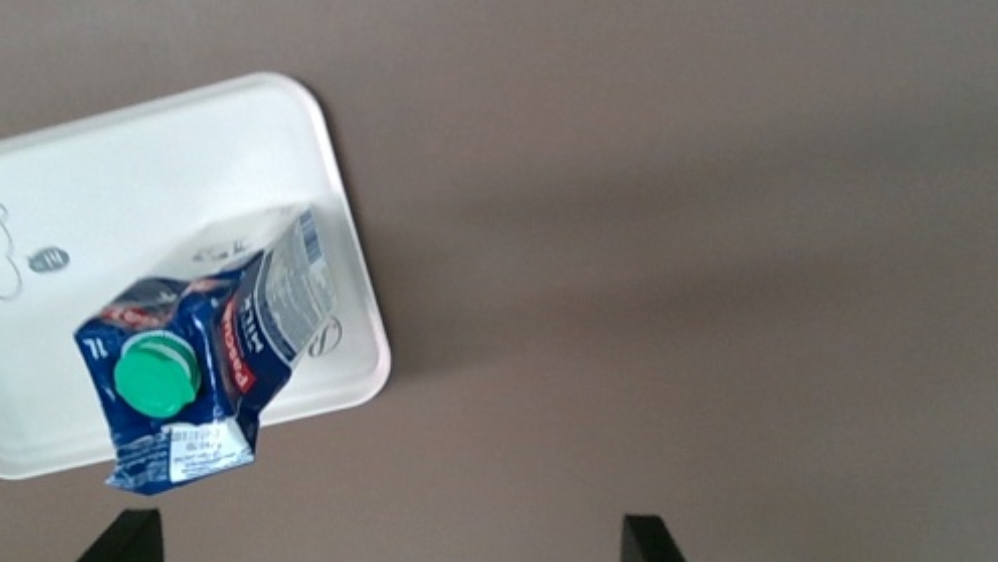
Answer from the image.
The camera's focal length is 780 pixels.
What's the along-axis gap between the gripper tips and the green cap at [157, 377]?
14.7 centimetres

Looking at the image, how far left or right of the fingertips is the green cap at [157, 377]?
10.5 centimetres left

